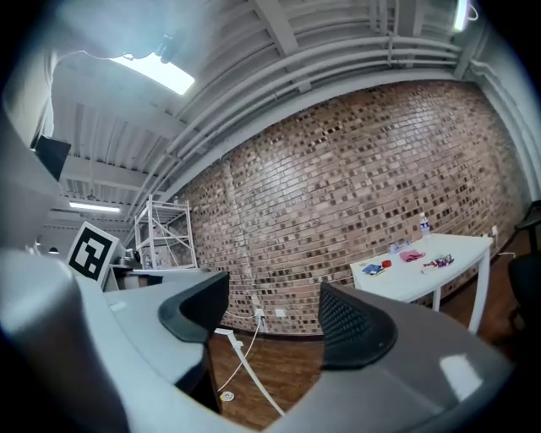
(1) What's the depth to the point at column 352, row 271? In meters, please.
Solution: 0.791 m
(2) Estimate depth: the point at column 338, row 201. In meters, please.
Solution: 0.993 m
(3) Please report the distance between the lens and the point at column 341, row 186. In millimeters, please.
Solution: 990 mm
